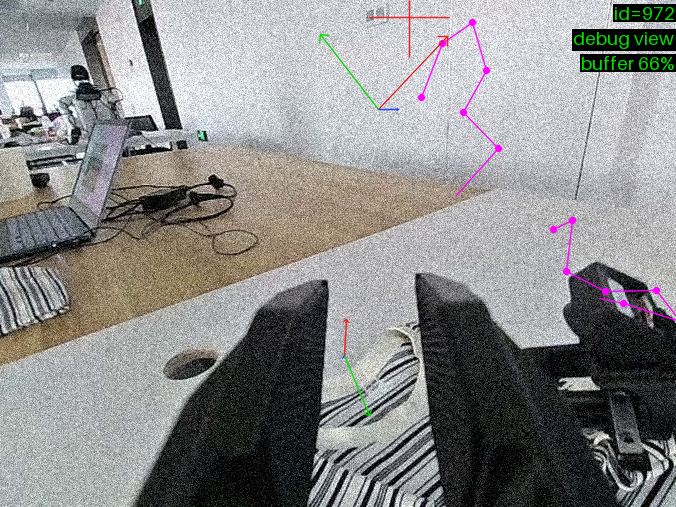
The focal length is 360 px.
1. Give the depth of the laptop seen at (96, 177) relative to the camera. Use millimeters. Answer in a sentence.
The laptop seen at (96, 177) sits about 797 mm away.
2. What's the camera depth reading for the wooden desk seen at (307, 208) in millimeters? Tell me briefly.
Maybe 893 mm.
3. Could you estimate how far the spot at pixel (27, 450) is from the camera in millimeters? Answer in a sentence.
Its depth is about 289 mm.
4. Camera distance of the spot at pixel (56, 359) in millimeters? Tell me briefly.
380 mm.
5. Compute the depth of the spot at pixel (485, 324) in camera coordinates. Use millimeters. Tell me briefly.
Maybe 69 mm.
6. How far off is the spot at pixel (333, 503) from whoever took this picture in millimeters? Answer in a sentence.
The spot at pixel (333, 503) sits about 219 mm away.
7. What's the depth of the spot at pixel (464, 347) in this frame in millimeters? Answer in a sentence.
The depth is 65 mm.
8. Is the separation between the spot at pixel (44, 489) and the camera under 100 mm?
No
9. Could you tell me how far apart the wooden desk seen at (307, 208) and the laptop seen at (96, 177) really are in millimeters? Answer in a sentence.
That's roughly 450 mm.
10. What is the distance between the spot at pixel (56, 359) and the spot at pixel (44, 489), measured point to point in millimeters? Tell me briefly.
Best guess: 157 mm.
